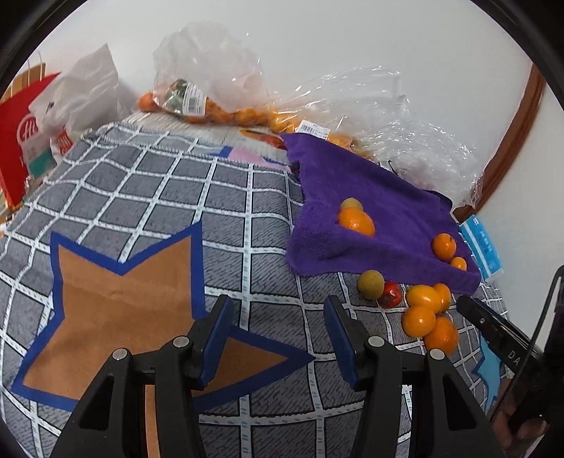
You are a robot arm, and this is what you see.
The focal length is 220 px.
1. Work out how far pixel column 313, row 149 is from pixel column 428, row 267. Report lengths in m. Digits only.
0.21
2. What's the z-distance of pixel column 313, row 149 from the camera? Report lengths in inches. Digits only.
11
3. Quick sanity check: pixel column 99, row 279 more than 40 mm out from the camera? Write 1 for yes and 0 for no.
1
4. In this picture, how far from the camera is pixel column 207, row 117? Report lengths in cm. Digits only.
28
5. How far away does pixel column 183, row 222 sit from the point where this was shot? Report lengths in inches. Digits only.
6
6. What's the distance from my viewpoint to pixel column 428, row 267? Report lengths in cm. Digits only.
19
